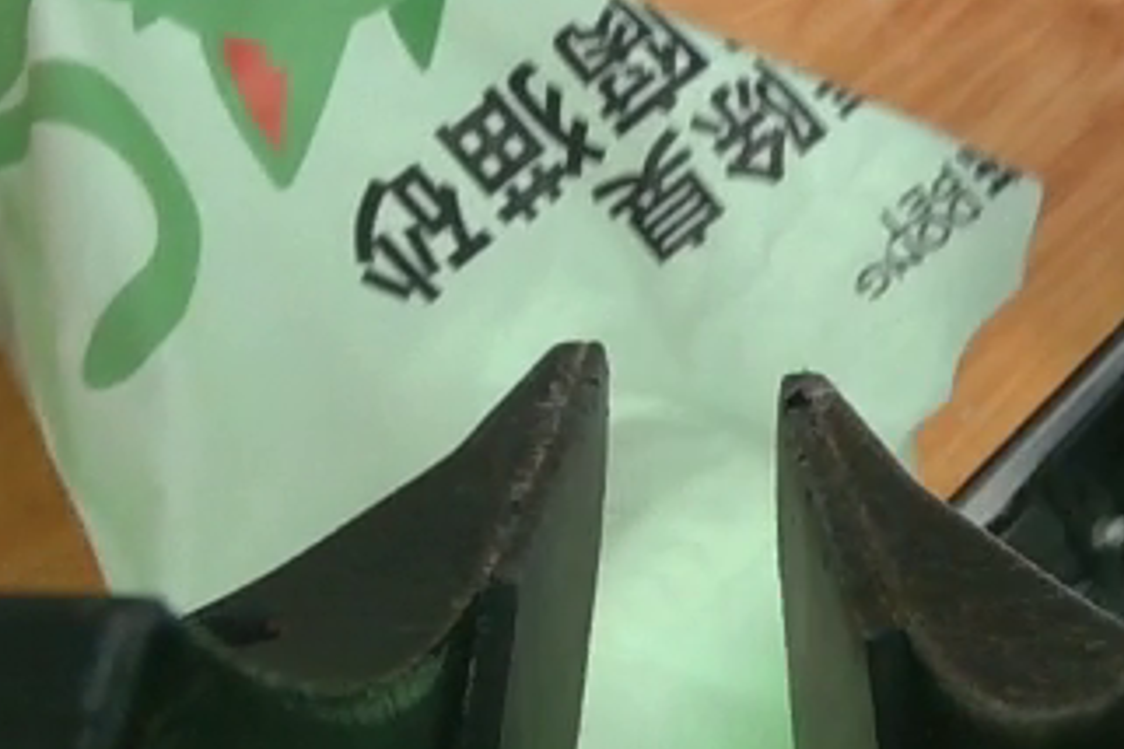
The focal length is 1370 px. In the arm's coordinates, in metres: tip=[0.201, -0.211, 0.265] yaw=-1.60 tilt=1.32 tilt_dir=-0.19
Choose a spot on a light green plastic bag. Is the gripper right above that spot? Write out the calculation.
Light green plastic bag: pixel (194, 50)
Going straight down, the gripper lands at: (163, 603)
Offset right in the image ≈ -0.036 m, ignoring height (the point only appears right of the landing spot because of the viewpoint)
Offset up in the image ≈ 0.094 m
Image right, in the arm's axes = (cos(yaw), sin(yaw)) = (cos(-1.60), sin(-1.60)) = (-0.029, -1.000)
Image up, in the arm's axes = (-sin(yaw), cos(yaw)) = (1.000, -0.029)
Move = offset right * image right + offset up * image up = -0.036 * (-0.029, -1.000) + 0.094 * (1.000, -0.029) = (0.095, 0.033) m
Goal = tip + move = (0.201, -0.211) + (0.095, 0.033) = (0.296, -0.178) m
Length of the move = sqrt(0.095^2 + 0.033^2) = 0.101 m
Lined up (within 0.02 m)? 0.101 >= 0.02, so no
